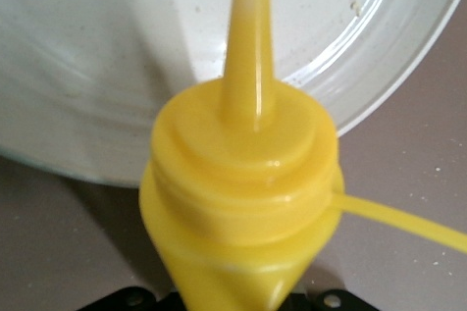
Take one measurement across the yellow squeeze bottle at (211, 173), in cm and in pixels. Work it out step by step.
Physical size: about 5.5 cm
Edges: (140, 205), (331, 121)
Size in pixels = sqrt((331 - 140)^2 + (205 - 121)^2) = 209 px
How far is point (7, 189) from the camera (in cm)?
12.7
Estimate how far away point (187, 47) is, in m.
0.129
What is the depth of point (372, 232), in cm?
23.7
